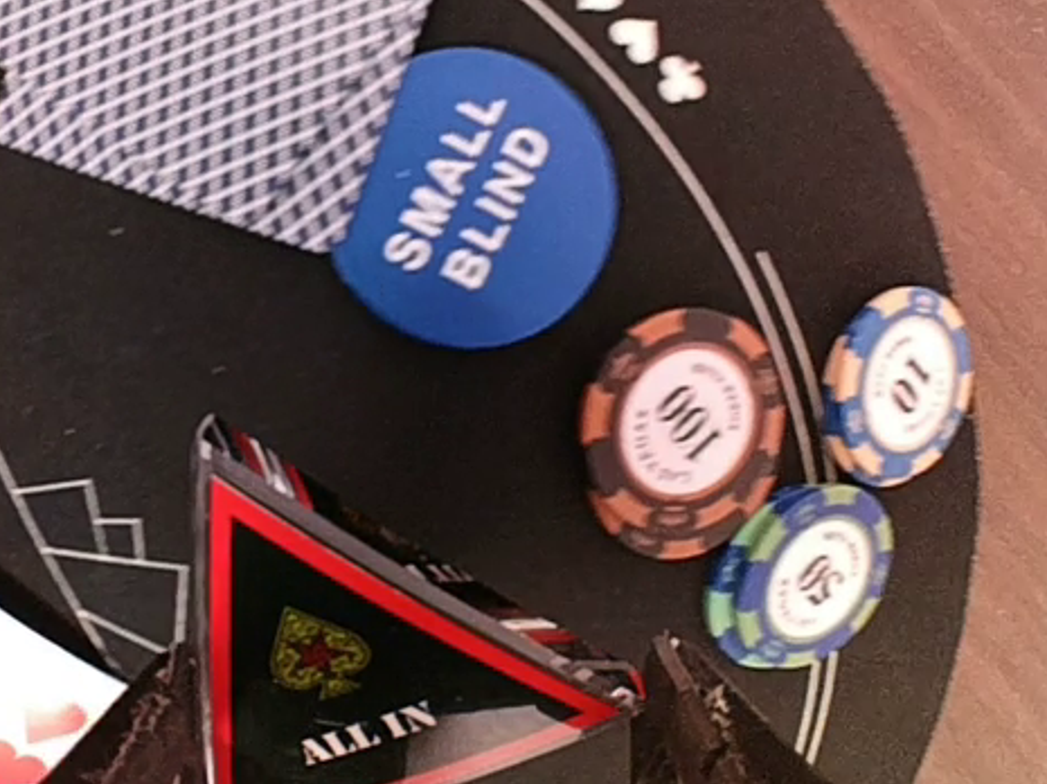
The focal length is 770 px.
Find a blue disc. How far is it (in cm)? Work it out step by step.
Pixel: (485, 219)
Endpoints: (433, 344), (545, 71)
Apparent size = √((545 − 433)² + (344 − 71)²) = 295 px
Real size ≈ 4.9 cm
Depth = focal length × real size / apparent size = 770 × 4.9 / 295 = 12.8 cm
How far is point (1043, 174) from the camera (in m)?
0.15
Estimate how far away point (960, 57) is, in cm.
14.5
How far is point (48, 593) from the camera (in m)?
0.11
